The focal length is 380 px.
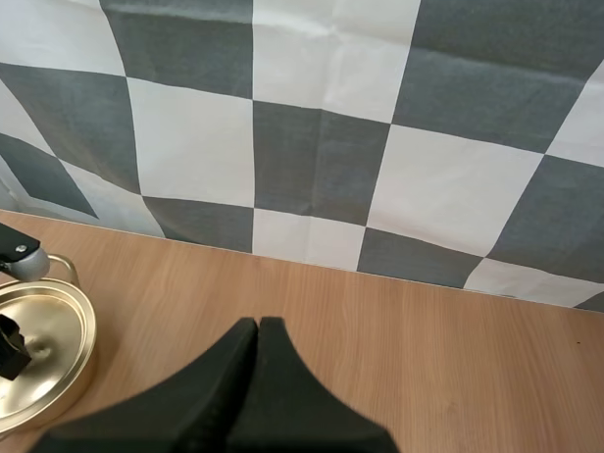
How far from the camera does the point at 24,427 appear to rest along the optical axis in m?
0.364

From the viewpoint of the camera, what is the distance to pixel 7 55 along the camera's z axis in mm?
440

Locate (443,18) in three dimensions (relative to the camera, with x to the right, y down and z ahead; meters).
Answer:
(0.124, -0.182, 0.329)

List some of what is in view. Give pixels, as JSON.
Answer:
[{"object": "lidded pot", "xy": [31, 355]}]

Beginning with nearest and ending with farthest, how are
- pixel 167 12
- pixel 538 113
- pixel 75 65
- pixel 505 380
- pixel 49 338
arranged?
1. pixel 538 113
2. pixel 167 12
3. pixel 49 338
4. pixel 75 65
5. pixel 505 380

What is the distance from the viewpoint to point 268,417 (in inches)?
2.33

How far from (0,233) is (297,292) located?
340 mm

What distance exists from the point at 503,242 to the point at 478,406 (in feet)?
0.656

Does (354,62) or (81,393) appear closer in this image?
(354,62)

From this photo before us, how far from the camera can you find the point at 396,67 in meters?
0.370

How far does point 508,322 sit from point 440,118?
312 millimetres

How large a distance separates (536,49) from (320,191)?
0.269m

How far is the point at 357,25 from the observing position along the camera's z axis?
1.165ft

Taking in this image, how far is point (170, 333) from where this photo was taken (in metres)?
0.486

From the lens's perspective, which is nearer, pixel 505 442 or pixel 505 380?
pixel 505 442

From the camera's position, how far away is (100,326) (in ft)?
1.600

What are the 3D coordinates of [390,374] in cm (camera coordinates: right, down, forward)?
(11.0, 18.3, 46.7)

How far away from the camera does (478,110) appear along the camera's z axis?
374mm
